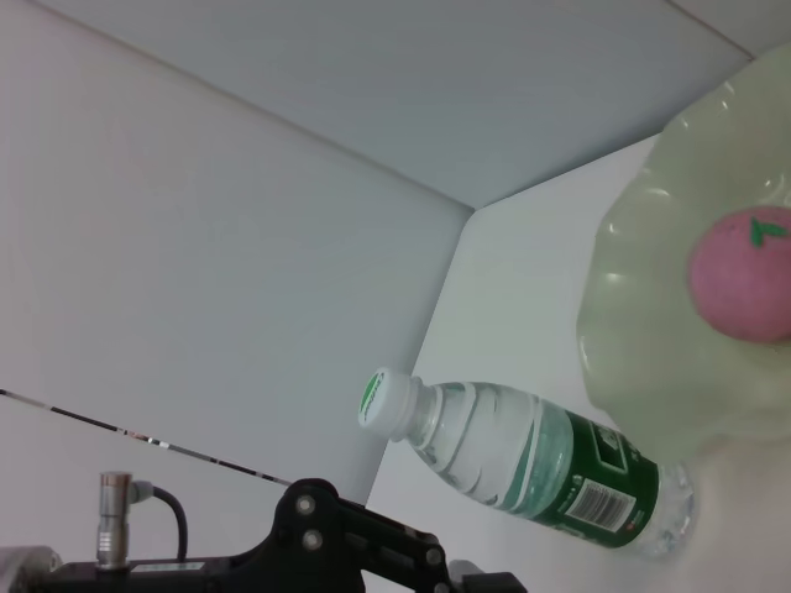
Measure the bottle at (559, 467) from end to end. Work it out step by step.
Real size ≈ 17.7 cm
Edges: (363, 397), (691, 515)
Size in pixels = √((691 - 363)² + (515 - 397)²) = 349 px
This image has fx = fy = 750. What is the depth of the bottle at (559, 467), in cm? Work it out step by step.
Depth = focal length × real size / size in pixels = 750 × 17.7 / 349 = 38.0 cm
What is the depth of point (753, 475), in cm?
36.2
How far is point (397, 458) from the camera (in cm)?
76.7
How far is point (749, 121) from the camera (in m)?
0.41
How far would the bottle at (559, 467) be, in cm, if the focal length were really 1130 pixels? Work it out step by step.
Depth = focal length × real size / size in pixels = 1130 × 17.7 / 349 = 57.3 cm
